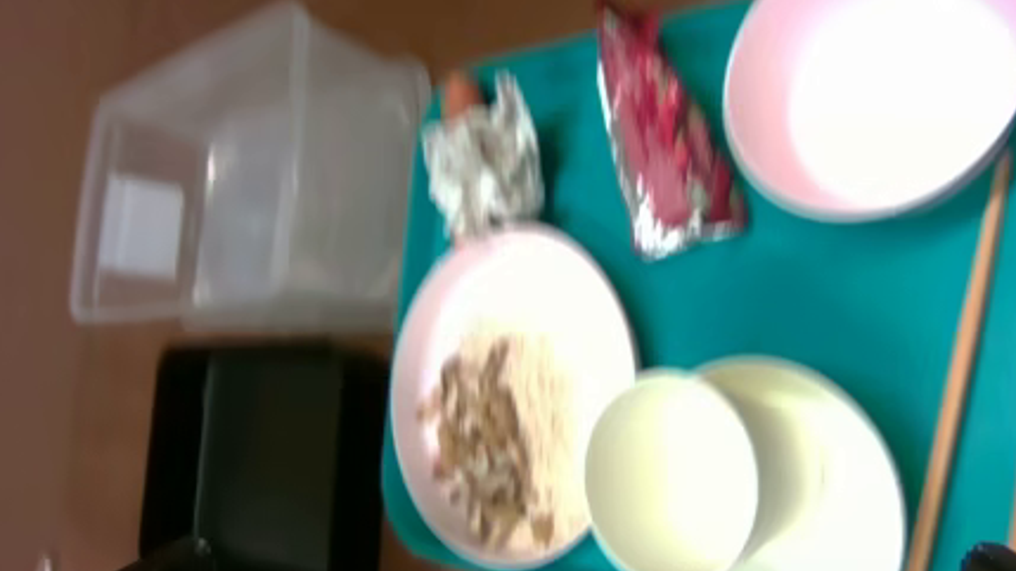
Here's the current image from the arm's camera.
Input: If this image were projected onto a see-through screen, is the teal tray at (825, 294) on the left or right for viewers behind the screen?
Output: left
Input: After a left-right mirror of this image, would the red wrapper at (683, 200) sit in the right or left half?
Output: left
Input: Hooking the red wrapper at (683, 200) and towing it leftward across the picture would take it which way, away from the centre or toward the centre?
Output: toward the centre
